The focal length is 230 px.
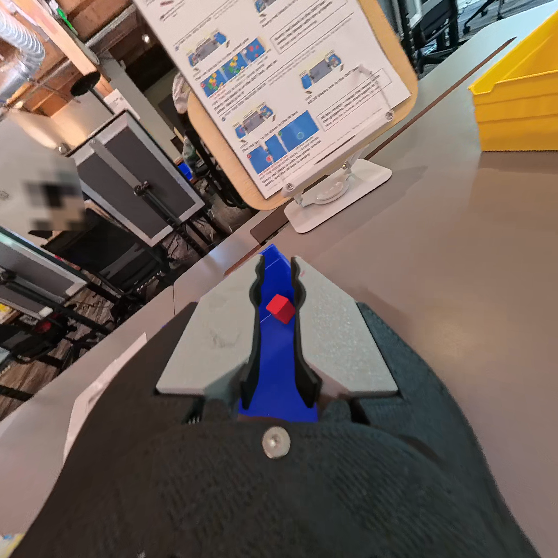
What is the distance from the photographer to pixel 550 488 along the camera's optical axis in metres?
0.156

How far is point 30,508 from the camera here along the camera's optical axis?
1.314 feet

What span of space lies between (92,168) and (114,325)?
2.361 m

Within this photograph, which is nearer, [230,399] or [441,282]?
[230,399]

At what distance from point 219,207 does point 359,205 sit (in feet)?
10.803

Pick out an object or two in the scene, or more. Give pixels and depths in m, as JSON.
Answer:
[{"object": "small red cube", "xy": [280, 308], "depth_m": 0.347}, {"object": "blue box", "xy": [277, 377], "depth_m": 0.312}, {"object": "yellow box", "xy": [519, 105], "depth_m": 0.302}]

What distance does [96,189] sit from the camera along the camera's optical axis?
2.196ft

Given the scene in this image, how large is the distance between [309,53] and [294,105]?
3.12 inches

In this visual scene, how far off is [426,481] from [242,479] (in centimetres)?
3.5

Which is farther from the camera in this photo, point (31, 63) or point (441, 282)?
point (31, 63)

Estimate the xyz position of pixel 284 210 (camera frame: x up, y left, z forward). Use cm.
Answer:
(17.8, -1.6, 61.0)

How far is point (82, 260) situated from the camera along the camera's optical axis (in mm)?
1794

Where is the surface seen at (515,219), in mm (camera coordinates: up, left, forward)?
(72, -286, 283)

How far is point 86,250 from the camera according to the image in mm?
1770

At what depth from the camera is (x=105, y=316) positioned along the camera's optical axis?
305.7cm

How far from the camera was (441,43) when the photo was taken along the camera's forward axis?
8.790 ft

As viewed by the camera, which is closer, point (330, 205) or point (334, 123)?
point (334, 123)

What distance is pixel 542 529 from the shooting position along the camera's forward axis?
0.148m
